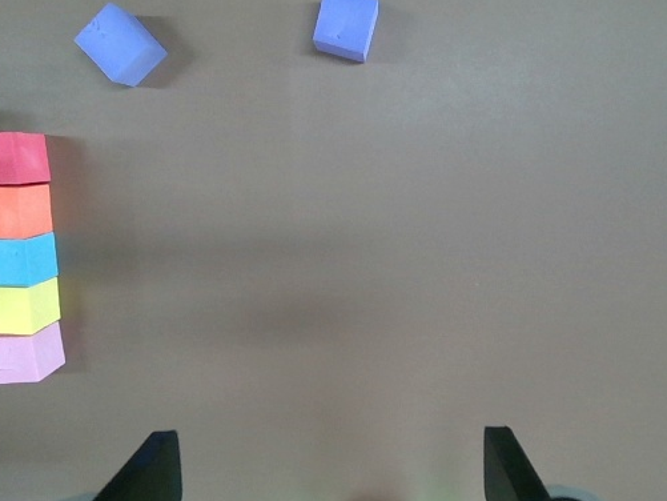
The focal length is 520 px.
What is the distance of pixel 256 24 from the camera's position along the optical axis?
628 millimetres

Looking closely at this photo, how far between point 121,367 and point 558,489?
64.4 centimetres

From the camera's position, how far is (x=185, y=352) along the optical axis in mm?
719

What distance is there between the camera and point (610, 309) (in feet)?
2.175

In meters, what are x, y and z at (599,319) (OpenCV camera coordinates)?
(0.357, 0.092, 0.666)

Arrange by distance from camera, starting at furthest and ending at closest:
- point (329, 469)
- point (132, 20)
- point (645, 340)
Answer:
point (329, 469) > point (645, 340) > point (132, 20)

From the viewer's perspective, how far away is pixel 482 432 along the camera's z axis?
0.710 m

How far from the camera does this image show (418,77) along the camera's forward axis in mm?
625

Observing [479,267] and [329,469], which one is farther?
[329,469]

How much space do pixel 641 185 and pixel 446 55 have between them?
0.298 meters

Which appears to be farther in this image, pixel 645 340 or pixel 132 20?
pixel 645 340

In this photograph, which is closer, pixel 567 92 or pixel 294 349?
pixel 567 92

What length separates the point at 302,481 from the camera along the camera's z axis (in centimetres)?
74.5

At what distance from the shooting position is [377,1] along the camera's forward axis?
0.560 metres

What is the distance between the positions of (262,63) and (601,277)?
0.513 m

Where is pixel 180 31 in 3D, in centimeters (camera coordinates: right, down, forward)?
(-18.6, -26.7, 63.7)

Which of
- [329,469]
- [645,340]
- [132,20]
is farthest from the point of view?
[329,469]

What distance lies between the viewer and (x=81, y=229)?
0.696 m

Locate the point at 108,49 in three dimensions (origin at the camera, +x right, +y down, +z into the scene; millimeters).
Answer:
(-251, -224, 589)

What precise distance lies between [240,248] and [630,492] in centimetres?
65.4

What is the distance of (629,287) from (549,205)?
157 millimetres

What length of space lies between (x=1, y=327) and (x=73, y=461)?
0.236 meters

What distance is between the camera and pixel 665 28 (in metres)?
0.591
